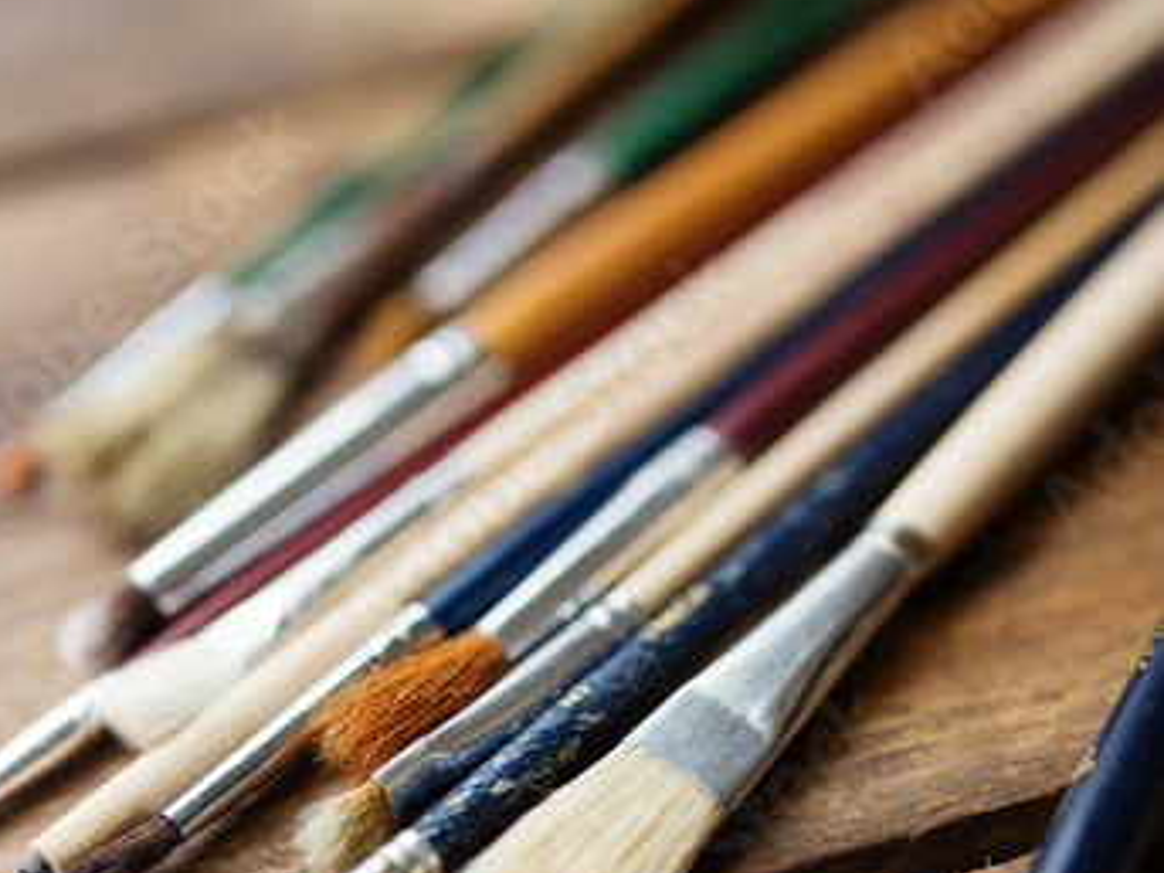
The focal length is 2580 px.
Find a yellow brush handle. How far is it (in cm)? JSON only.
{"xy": [758, 154], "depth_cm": 30.7}
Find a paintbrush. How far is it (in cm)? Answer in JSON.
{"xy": [609, 416], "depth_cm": 27.1}
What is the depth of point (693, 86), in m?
0.33
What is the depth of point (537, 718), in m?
0.24
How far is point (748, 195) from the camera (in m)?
0.30
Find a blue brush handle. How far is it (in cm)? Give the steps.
Location: (721, 596)
Endpoints: (436, 847), (1121, 229)
Size in the image = √((1121 − 436)² + (847 − 229)²) = 923 px
Physical size ≈ 8.9 cm
Depth = focal length × physical size ÷ size in the image = 2580 × 8.9 ÷ 923 = 24.9 cm
